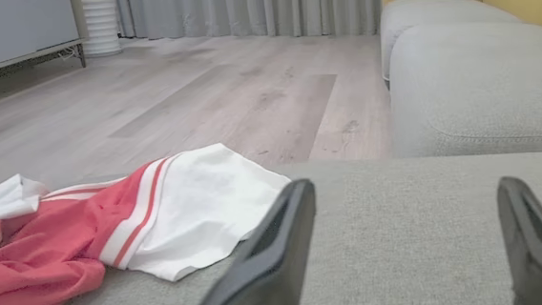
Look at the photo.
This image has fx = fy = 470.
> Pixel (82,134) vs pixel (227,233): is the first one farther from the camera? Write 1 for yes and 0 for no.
1
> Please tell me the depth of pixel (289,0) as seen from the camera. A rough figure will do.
3714 mm
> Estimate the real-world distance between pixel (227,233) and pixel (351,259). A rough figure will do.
89 mm
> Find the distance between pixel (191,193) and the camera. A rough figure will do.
387 mm
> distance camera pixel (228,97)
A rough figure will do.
2178 mm
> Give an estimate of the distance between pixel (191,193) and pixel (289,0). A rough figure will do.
3547 mm
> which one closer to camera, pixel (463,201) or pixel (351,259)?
pixel (351,259)
